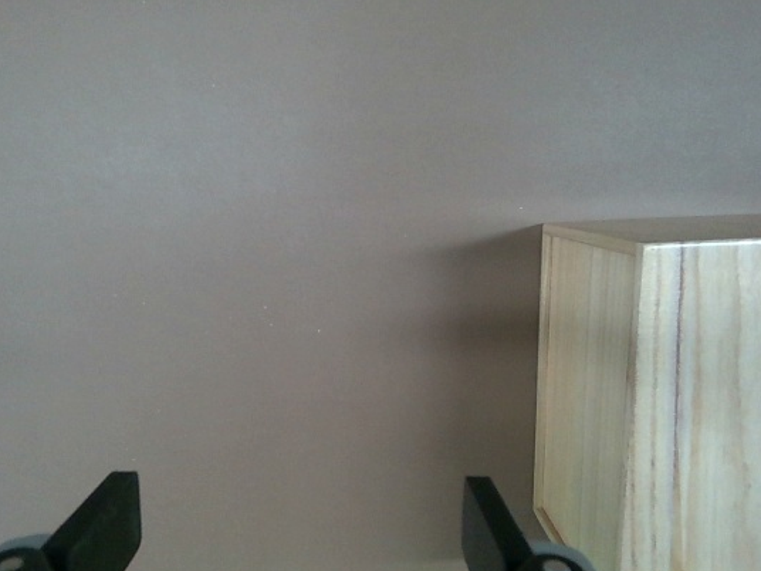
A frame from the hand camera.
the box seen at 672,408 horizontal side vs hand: right
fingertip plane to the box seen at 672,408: 24.6cm
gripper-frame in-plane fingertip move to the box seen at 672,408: 26.3cm to the right; 4.1cm down
